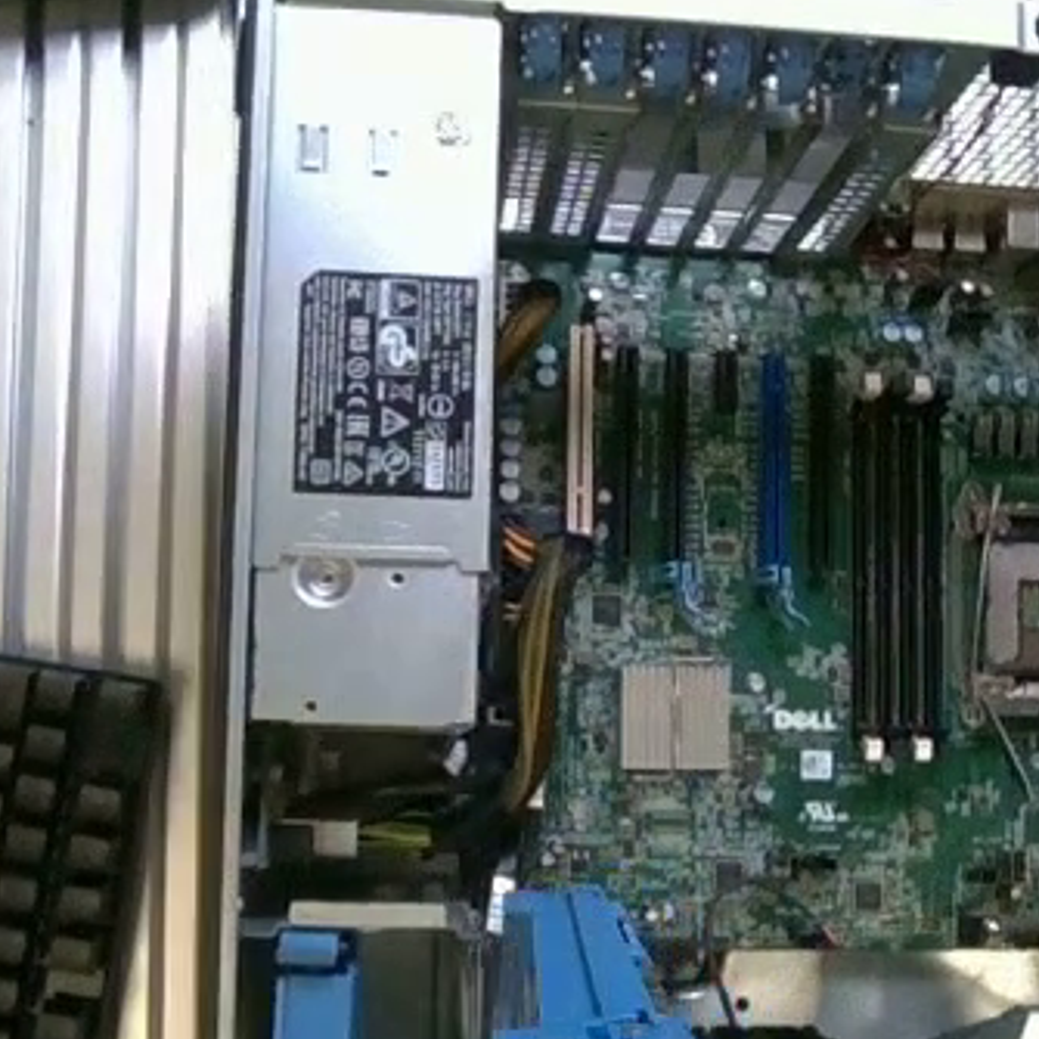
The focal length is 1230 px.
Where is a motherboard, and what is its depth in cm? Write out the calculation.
Position in the image: (900, 671)
Endpoints: (866, 260), (879, 946)
Size in pixels = √((879 − 866)² + (946 − 260)²) = 686 px
True size ≈ 28.9 cm
Distance from the camera = focal length × true size ÷ size in pixels = 1230 × 28.9 ÷ 686 = 51.8 cm
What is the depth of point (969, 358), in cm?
51.9
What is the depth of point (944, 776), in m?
0.506
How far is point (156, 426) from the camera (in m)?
0.509
